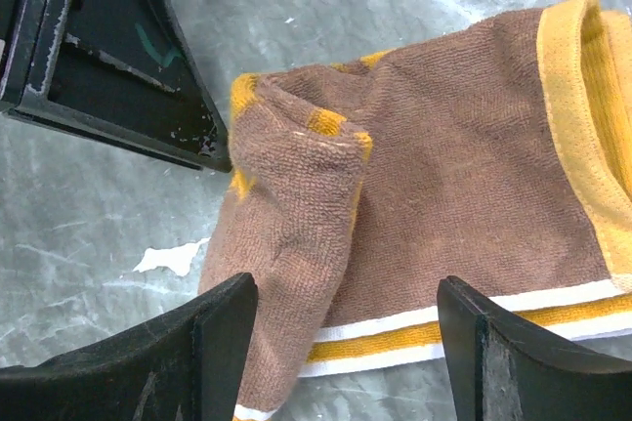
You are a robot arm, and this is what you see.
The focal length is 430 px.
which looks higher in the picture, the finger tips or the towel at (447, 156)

The towel at (447, 156)

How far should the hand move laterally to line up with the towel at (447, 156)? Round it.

Right: 4 cm

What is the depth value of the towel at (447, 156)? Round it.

18 cm

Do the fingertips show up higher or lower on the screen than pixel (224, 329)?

Higher

